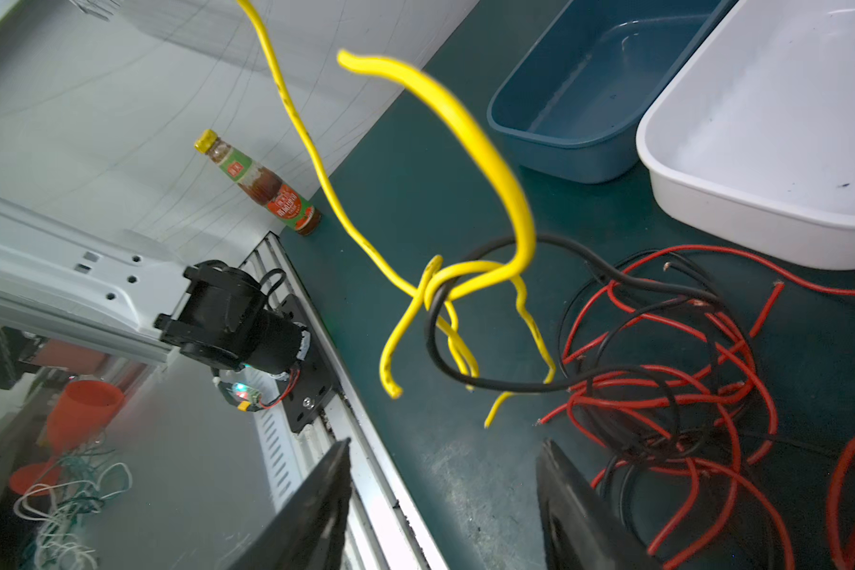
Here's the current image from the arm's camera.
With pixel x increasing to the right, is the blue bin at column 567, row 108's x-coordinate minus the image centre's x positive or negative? positive
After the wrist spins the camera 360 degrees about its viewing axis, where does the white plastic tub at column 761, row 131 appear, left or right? right
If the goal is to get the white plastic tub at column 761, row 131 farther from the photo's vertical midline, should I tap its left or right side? left
